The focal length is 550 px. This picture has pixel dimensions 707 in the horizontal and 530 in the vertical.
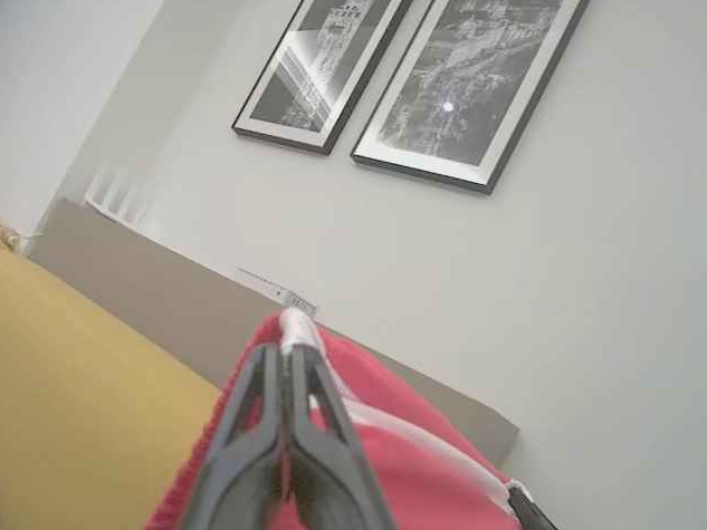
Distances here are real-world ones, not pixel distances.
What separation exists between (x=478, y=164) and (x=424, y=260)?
26.9cm

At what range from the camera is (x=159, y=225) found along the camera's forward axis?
6.117 feet

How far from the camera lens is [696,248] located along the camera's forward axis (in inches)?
44.96

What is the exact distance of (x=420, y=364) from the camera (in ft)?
4.152

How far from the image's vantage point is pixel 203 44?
207.1 cm

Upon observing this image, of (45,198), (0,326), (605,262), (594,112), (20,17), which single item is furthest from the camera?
(20,17)

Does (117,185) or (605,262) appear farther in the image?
(117,185)

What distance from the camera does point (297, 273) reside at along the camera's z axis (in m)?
1.526

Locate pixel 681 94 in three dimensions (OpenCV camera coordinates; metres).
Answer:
(0.704, -0.367, 1.295)

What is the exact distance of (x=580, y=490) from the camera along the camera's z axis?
1029mm

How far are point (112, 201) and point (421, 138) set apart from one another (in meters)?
1.056

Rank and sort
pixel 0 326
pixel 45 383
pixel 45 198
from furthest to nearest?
pixel 45 198 > pixel 0 326 > pixel 45 383

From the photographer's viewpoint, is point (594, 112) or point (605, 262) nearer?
point (605, 262)

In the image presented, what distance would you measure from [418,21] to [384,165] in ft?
1.644

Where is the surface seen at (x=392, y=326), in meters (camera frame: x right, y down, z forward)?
(0.092, 0.150, 1.336)

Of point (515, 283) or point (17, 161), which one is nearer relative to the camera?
point (515, 283)

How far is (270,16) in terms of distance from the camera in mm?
2072

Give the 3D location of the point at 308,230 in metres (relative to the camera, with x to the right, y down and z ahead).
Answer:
(-0.130, -0.098, 1.574)

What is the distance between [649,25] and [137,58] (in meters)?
1.511

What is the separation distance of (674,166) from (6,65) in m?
2.592

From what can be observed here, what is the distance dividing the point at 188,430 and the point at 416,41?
4.403 ft

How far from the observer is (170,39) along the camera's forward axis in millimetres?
1948

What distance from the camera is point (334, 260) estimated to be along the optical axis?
149.2 cm
